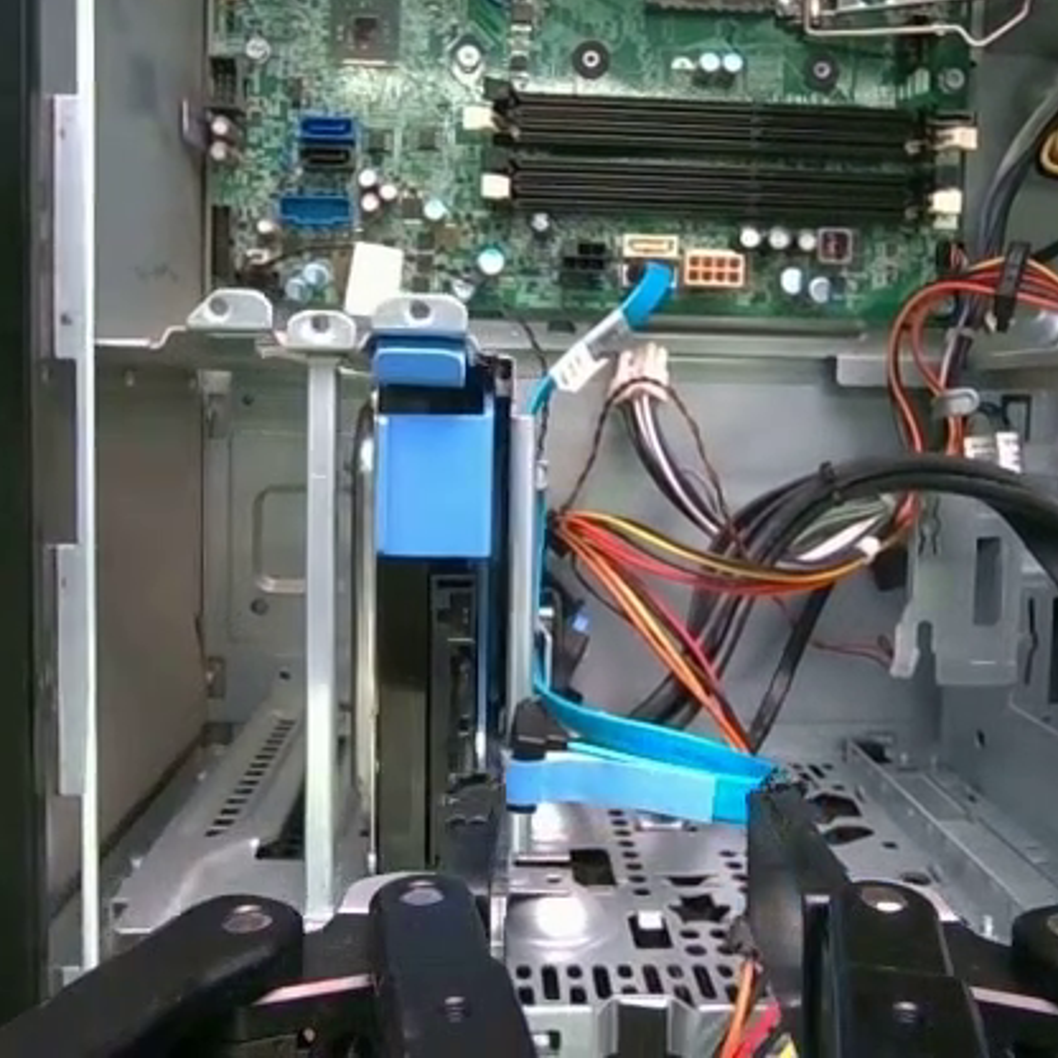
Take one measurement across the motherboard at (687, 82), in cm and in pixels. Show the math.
Real size ≈ 24.0 cm
Endpoints: (212, 82), (967, 82)
Size in the image = 967 - 212 = 755 px
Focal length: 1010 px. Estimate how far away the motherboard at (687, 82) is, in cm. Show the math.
Depth = focal length · real size / size in the image = 1010 · 24.0 / 755 = 32.1 cm
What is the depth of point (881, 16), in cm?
31.9
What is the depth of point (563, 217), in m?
0.321
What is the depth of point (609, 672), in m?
0.342
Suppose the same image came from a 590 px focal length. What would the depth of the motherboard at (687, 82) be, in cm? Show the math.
Depth = focal length · real size / size in the image = 590 · 24.0 / 755 = 18.8 cm
